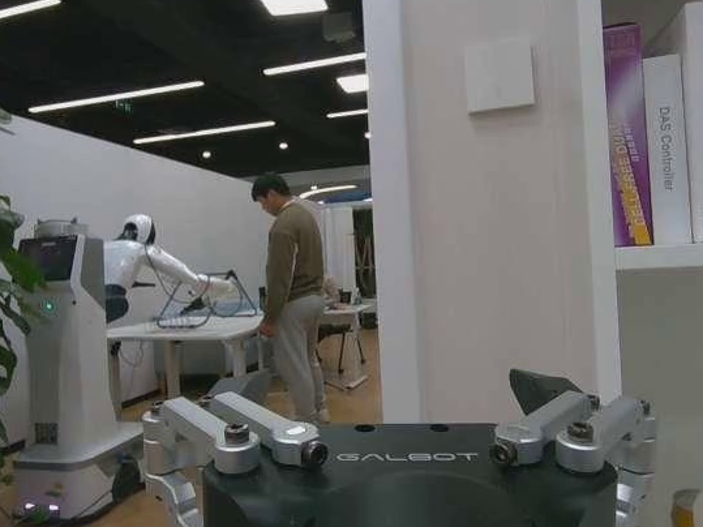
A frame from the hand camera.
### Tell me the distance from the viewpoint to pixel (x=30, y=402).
2.28 m

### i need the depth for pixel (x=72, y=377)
2.25 m

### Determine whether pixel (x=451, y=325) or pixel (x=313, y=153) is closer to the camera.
pixel (x=451, y=325)

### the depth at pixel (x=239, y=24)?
5.86 m

